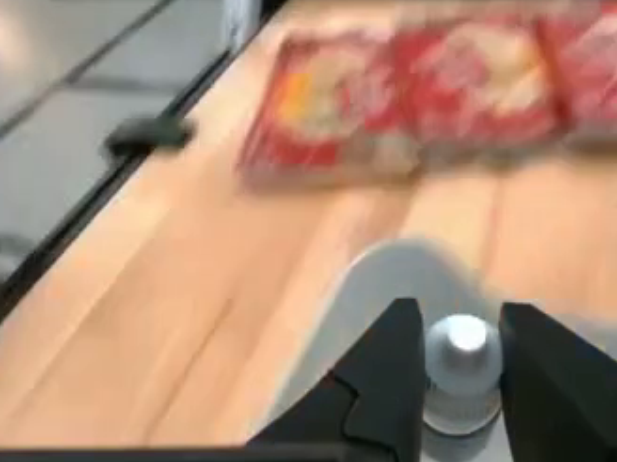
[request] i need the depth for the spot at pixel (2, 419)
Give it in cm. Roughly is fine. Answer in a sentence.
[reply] From the lens, the spot at pixel (2, 419) is about 28 cm away.
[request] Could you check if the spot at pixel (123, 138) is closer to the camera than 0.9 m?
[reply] yes
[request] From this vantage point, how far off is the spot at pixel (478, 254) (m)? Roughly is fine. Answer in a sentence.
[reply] Looking through the camera, the spot at pixel (478, 254) is about 0.29 m away.
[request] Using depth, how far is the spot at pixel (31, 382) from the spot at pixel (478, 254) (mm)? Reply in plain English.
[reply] Straight-line distance, the spot at pixel (31, 382) to the spot at pixel (478, 254): 213 mm.
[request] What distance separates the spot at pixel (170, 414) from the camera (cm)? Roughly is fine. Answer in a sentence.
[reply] The distance from the camera to the spot at pixel (170, 414) is 26 cm.
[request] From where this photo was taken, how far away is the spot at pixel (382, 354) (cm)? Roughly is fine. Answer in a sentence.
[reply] The camera sees the spot at pixel (382, 354) at a depth of 8 cm.
